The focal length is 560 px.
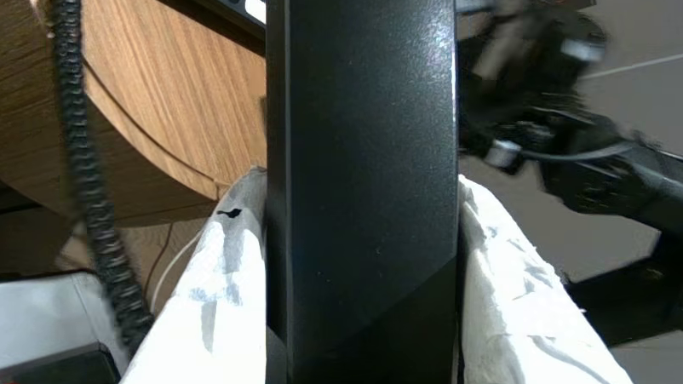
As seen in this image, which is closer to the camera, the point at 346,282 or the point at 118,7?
the point at 346,282

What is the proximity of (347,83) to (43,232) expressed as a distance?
1.032m

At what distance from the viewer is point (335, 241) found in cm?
11.0

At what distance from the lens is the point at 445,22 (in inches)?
4.55

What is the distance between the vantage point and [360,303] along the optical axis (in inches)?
4.38

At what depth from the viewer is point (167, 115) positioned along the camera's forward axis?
0.391 meters

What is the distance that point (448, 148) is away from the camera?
0.114m

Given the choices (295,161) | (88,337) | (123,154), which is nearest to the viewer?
(295,161)

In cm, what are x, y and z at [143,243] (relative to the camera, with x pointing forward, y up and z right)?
(111.7, -10.7, -41.1)

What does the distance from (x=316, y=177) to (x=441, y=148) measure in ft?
0.086

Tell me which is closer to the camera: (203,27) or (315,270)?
(315,270)

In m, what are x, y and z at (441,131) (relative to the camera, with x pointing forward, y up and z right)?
(0.114, 0.012, 0.020)

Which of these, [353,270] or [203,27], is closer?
[353,270]

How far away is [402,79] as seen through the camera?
0.114 metres

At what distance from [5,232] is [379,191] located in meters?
0.990

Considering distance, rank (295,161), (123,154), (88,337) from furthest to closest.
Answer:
(88,337) > (123,154) > (295,161)

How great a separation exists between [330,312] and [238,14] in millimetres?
363

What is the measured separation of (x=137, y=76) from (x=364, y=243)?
1.020ft

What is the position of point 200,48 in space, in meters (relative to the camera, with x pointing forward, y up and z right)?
(0.437, 0.113, -0.112)

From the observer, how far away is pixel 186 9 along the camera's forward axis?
0.426 meters

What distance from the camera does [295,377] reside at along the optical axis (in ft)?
0.364

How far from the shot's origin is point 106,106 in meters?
0.341

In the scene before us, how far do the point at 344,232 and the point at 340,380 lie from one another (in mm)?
30
